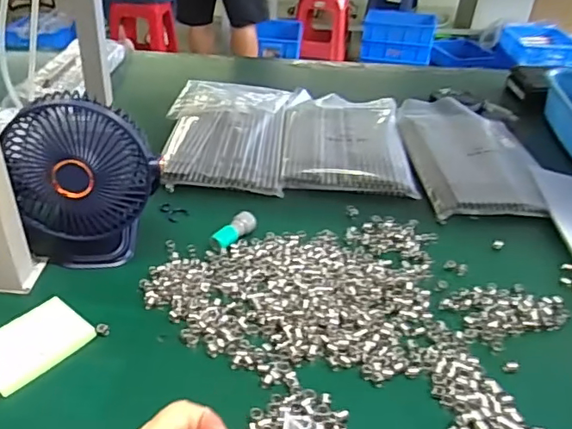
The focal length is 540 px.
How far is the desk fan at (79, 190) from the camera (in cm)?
55.3
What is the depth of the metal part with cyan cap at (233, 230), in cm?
62.7
